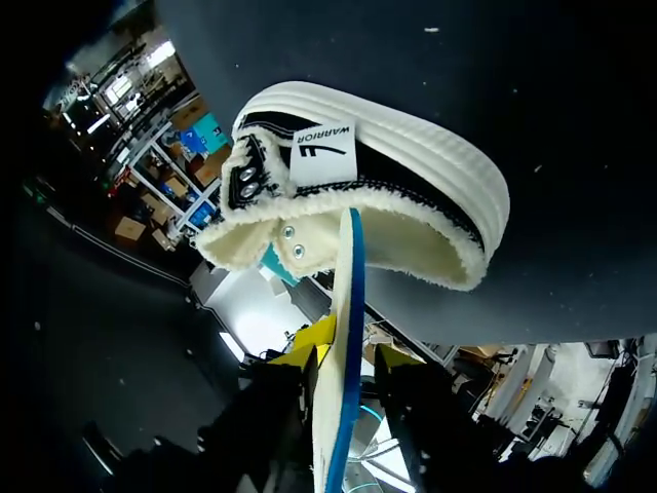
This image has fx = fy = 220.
Operator: Judge whether the shoe at pixel (380, 174) lies more than 5.7 centimeters away from the camera.
Robot: yes
Operator: Checking: how far is the spot at pixel (168, 288) from my camera right now? Roughly is fine.
Robot: Roughly 316 centimeters from the viewpoint.
Operator: Give me the range from the camera to the spot at pixel (188, 194). Roughly is fine.
Robot: 230 centimeters from the camera.
Operator: From where this photo was taken, how far away is the spot at pixel (171, 223)? Roughly is fine.
Robot: It's roughly 233 centimeters from the lens.
Operator: In this picture, how far from the camera is the spot at pixel (219, 260)? Roughly is fine.
Robot: Around 15 centimeters.
